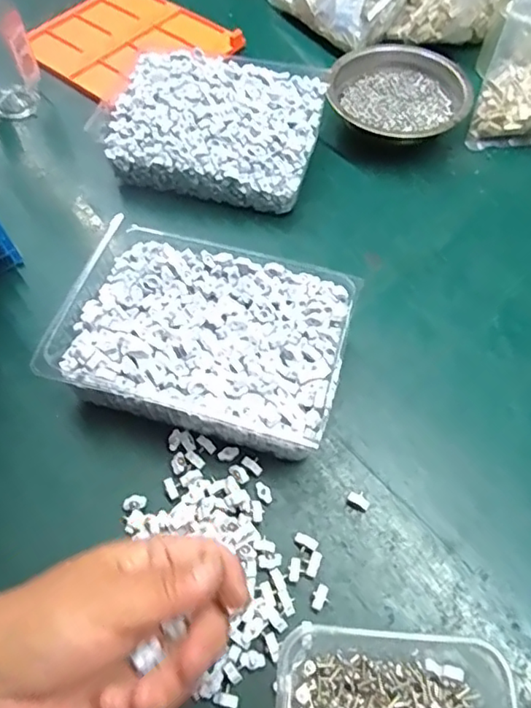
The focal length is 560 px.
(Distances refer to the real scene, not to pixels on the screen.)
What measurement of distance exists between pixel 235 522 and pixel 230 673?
77 millimetres

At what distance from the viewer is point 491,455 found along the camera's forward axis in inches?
14.56

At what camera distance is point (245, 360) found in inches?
14.08

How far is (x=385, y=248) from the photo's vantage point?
0.454 m

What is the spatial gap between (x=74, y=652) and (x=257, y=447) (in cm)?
15.8

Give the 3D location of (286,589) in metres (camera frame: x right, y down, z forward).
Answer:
(0.012, 0.134, 0.328)

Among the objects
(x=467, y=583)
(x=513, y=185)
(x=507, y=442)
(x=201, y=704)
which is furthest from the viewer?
(x=513, y=185)

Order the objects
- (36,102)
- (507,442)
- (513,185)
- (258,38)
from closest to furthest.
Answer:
(507,442), (513,185), (36,102), (258,38)

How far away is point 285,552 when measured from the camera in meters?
0.338

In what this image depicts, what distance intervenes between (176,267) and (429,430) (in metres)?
0.206

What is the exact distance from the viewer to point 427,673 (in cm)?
29.7

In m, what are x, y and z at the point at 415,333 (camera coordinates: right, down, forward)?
(0.111, -0.015, 0.416)

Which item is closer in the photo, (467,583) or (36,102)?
(467,583)

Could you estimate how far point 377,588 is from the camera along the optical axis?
1.092 feet

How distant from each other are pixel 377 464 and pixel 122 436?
0.170 meters

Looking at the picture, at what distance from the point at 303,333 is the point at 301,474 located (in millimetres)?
90

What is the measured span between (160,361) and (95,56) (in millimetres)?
406

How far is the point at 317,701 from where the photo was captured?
0.287 metres

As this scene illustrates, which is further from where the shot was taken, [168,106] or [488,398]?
[168,106]

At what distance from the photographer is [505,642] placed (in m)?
0.320

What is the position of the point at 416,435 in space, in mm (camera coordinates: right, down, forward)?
(101, 54, 379)

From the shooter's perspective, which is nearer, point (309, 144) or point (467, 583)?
point (467, 583)

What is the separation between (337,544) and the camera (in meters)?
0.344
